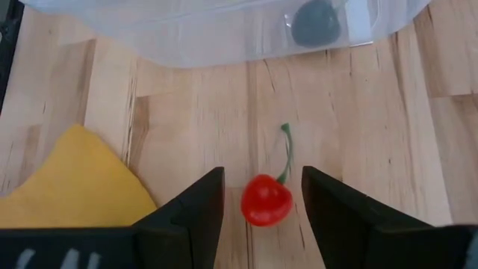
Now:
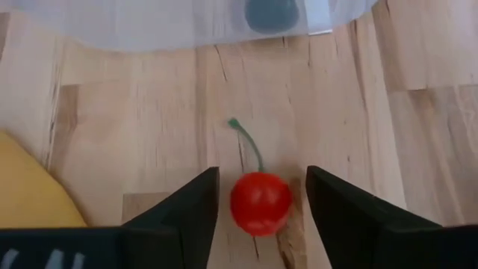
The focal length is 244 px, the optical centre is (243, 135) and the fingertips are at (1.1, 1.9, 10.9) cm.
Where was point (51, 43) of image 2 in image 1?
[127, 62]
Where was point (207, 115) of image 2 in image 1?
[257, 121]
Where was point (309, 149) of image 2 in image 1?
[351, 151]
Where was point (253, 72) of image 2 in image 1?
[298, 82]
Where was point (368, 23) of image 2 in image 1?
[410, 33]
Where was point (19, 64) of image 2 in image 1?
[104, 80]
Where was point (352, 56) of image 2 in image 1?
[393, 65]
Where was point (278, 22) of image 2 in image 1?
[321, 38]
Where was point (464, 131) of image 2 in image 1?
out of view
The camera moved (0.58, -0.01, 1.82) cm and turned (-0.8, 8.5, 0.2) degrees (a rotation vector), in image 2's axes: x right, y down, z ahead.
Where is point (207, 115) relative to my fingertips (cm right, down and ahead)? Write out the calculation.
Same point in image 1: (257, 121)
Lens distortion: small
With the camera's turn undone = (257, 121) rotated by (0.8, -8.5, -0.2) degrees = (221, 118)
Parallax in x = 221 - 207 = 14 px
Pixels from centre = 221 - 243 = -22 px
Depth = (focal length · move right - pixels from centre · move ahead) / parallax = (244 · 0.58 - (-22) · 1.82) / 14 = (141.52 - (-40.04)) / 14 = 181.56 / 14 = 13.0 cm
Right of the camera = (x - centre x) · depth / focal length = (207 - 243) · 13.0 / 244 = -1.9 cm
Down from the camera = (y - centre y) · depth / focal length = (115 - 135) · 13.0 / 244 = -1.1 cm
From the fingertips = (right, down, depth) - fingertips = (-1.9, -1.1, 13.0) - (1.1, 1.9, 10.9) = (-3.0, -3.0, 2.1) cm
Between the fingers? no
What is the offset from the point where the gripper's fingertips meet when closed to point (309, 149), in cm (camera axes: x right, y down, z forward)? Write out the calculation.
Same point in image 1: (351, 151)
Lens distortion: small
With the camera's turn undone = (351, 151) rotated by (0.8, -8.5, -0.2) degrees = (310, 147)
Parallax in y = 147 - 149 = -2 px, too small to triangulate
Estimated depth ≈ 11.5 cm
Right of the camera = (x - centre x) · depth / focal length = (309 - 243) · 11.5 / 244 = 3.1 cm
Down from the camera = (y - centre y) · depth / focal length = (149 - 135) · 11.5 / 244 = 0.7 cm
From the fingertips = (right, down, depth) - fingertips = (3.1, 0.7, 11.5) - (1.1, 1.9, 10.9) = (2.0, -1.2, 0.6) cm
Between the fingers? maybe
